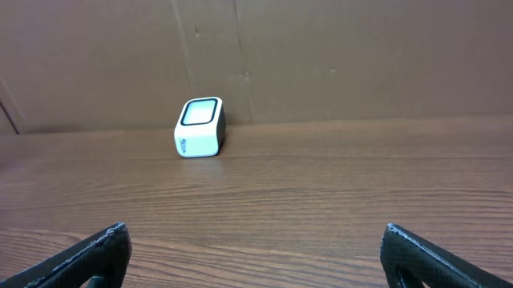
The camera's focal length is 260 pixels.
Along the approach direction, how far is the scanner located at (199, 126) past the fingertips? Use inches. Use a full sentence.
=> Along the tool axis, the scanner located at (199, 126) sits beyond the tool tip by 16.5 in.
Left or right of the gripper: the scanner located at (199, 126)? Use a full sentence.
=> Aligning the TCP with the scanner located at (199, 126) requires a shift to the left.
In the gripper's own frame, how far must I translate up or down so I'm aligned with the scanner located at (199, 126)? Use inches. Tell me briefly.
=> Go 4.6 in down.
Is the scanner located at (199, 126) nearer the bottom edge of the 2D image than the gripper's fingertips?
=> No.
